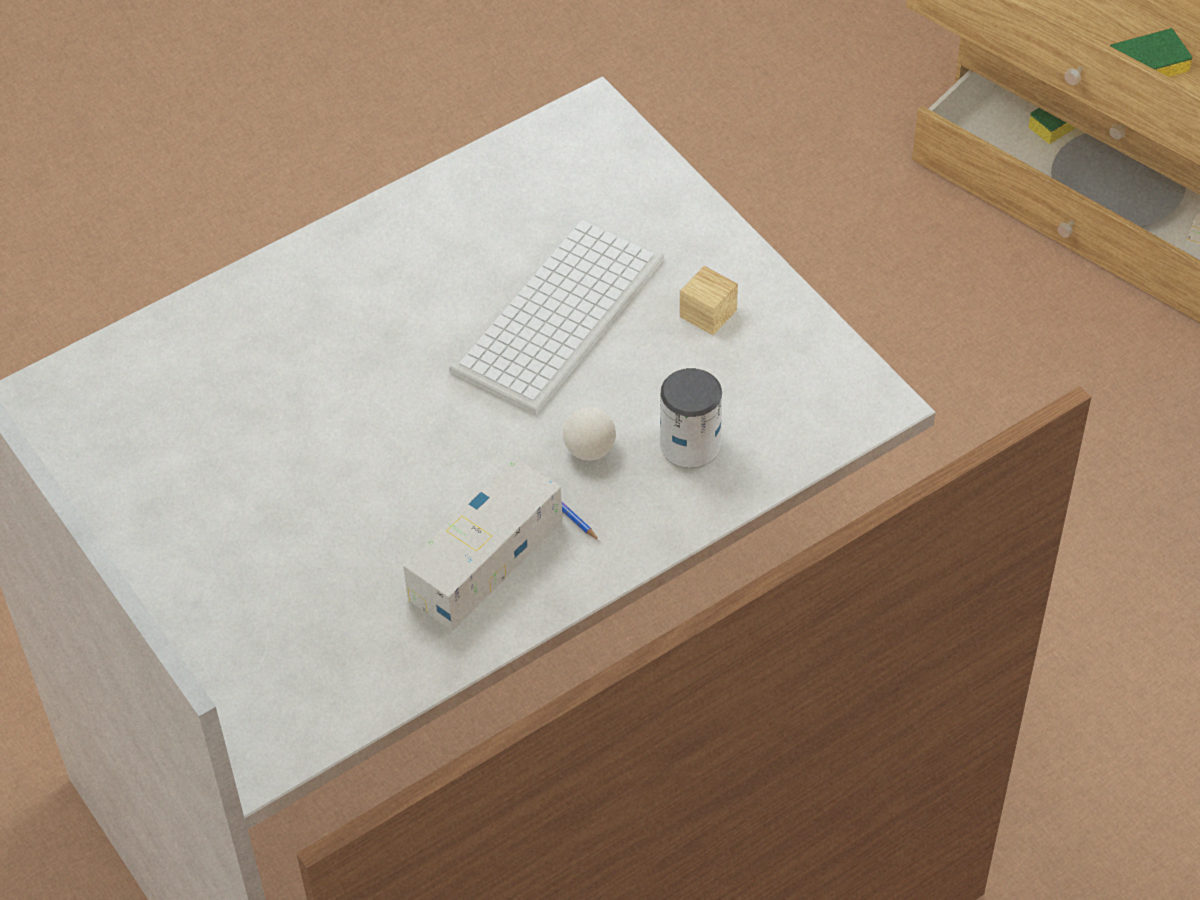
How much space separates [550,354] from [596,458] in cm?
17.6

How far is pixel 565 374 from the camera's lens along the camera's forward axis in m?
3.220

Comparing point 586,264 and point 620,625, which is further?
point 620,625

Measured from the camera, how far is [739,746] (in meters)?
2.949

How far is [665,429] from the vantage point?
3.104 m

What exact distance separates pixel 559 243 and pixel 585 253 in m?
0.039

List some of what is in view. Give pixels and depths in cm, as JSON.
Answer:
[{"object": "ball", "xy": [589, 433], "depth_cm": 310.5}, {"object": "cube", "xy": [708, 300], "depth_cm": 323.5}]

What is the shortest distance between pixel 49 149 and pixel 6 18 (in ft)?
1.222

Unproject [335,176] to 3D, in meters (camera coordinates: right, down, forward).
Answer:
(-0.482, -0.499, 4.716)

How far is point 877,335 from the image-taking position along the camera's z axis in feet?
14.656

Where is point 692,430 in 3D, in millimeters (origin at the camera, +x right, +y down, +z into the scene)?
(110, -23, 3078)

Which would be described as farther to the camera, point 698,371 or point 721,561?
point 721,561

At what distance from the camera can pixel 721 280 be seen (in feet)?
10.679

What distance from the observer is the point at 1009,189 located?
4.572m

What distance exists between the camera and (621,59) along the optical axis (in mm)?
4886

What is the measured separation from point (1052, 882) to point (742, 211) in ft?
4.622

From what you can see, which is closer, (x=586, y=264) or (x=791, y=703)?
(x=791, y=703)

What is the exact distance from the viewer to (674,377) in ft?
10.131
